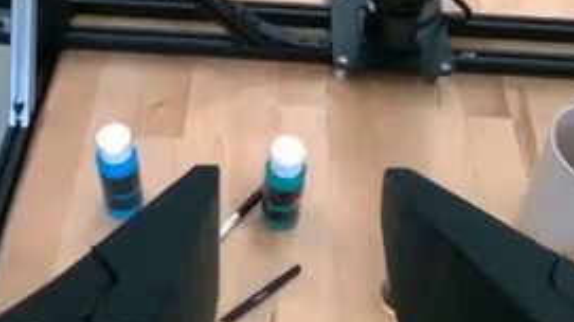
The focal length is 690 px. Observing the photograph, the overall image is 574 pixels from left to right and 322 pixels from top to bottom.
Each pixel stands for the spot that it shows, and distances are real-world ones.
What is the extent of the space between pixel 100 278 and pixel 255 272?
0.531 m

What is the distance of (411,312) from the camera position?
3.78 inches

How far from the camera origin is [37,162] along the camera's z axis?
638 mm

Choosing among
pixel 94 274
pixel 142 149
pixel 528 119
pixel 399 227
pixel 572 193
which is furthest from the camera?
pixel 528 119

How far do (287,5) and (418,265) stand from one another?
27.14 inches

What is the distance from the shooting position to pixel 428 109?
714mm

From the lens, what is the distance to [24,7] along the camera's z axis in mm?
637

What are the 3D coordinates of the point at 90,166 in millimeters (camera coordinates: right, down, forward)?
(-185, 4, 639)

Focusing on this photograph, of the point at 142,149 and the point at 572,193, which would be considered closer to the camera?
the point at 572,193

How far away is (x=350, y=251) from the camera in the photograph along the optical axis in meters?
0.614

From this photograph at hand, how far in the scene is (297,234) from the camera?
0.619 meters

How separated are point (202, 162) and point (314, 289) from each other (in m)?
0.159

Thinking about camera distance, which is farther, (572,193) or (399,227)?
(572,193)

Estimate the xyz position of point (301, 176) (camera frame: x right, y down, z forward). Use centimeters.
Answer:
(1.1, 1.2, 56.5)

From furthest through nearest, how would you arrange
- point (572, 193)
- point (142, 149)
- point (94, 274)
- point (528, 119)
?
point (528, 119)
point (142, 149)
point (572, 193)
point (94, 274)

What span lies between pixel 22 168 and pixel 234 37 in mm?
247

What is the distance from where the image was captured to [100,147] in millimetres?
542

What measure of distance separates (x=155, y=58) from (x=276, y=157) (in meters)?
0.243

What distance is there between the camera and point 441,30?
0.740 m

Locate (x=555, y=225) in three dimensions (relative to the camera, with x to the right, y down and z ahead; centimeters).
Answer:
(22.1, 5.2, 59.3)

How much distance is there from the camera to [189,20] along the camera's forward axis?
74.2 centimetres

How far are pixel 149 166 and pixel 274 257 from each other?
0.146 metres

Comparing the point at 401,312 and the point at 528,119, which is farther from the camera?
the point at 528,119
